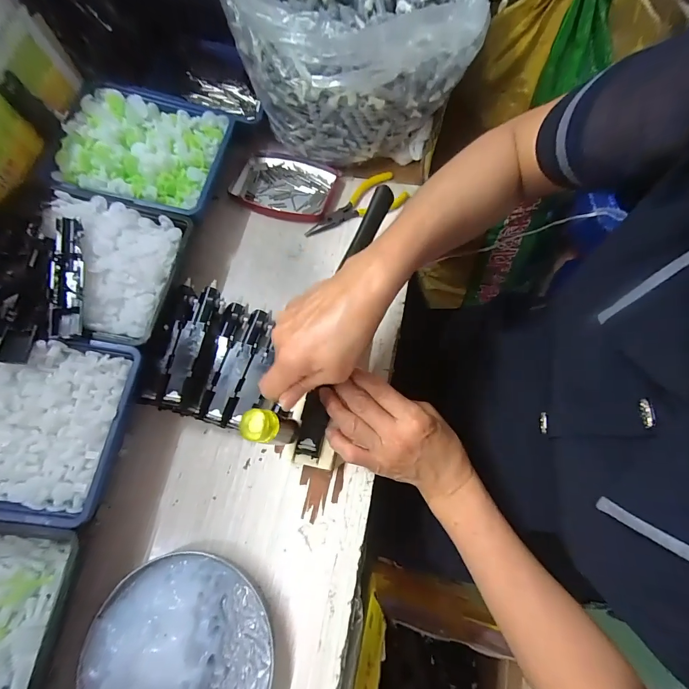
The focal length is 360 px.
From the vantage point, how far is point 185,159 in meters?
0.39

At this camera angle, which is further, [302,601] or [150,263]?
[150,263]

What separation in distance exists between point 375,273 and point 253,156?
311mm

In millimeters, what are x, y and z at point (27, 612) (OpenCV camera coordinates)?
(-242, 204, 273)

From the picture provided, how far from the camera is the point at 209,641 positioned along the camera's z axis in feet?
0.93

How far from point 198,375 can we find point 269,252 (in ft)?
0.53

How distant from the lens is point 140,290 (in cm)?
33.9

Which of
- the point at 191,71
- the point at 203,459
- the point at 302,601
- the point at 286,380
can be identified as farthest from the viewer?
the point at 191,71

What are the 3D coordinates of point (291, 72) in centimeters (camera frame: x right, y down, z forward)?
(-5.2, -26.5, 34.9)

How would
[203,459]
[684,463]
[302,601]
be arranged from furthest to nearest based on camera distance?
[203,459] → [302,601] → [684,463]

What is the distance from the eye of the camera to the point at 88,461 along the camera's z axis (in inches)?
11.41

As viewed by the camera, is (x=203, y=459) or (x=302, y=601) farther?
(x=203, y=459)

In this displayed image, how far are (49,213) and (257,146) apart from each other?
239 millimetres

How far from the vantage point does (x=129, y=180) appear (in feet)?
1.23

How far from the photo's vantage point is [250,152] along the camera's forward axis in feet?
1.50

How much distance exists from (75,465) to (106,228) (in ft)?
0.72

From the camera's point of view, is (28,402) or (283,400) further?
(28,402)

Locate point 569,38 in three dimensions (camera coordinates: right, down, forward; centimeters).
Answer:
(22.9, -31.1, 36.5)

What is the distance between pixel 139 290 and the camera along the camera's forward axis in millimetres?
339

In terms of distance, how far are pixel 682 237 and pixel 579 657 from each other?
0.889 feet

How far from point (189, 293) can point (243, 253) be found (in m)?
0.08

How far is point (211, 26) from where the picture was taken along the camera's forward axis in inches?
17.40

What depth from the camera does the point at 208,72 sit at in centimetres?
47.5
